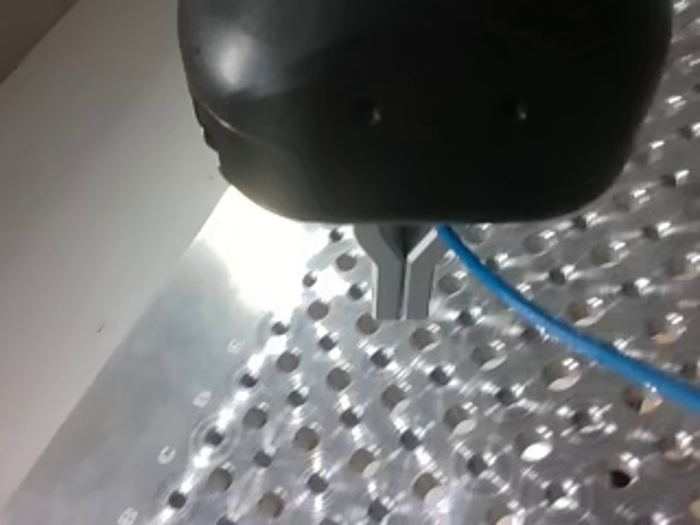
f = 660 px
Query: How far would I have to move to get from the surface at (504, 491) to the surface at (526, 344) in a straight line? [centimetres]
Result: I'd say 4 centimeters.
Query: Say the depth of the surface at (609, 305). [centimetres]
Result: 18 centimeters or so.
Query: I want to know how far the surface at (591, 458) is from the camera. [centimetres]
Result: Looks like 16 centimeters.
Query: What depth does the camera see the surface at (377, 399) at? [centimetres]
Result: About 19 centimeters from the camera.
